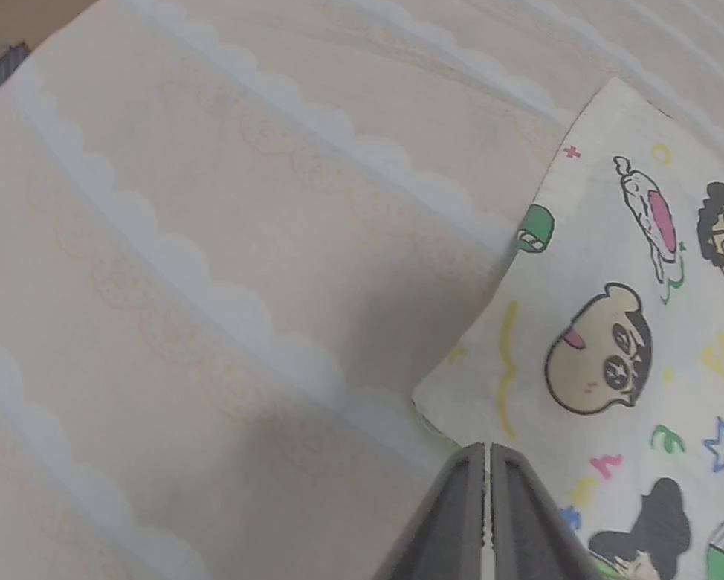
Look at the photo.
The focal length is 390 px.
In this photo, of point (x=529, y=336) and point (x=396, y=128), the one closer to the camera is point (x=529, y=336).
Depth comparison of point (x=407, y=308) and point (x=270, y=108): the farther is point (x=270, y=108).
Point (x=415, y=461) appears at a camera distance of 0.119 metres.
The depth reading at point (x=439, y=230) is 0.139 metres.
